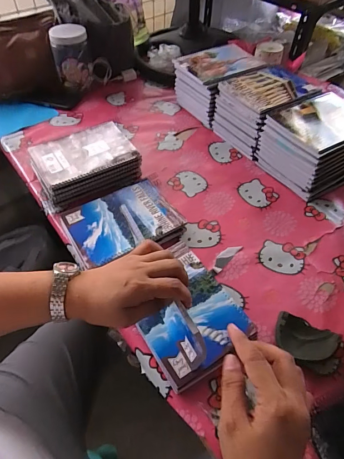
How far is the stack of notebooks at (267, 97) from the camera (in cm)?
80.4
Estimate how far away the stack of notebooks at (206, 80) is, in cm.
88.2
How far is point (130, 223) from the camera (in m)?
0.612
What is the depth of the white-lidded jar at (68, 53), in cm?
90.8
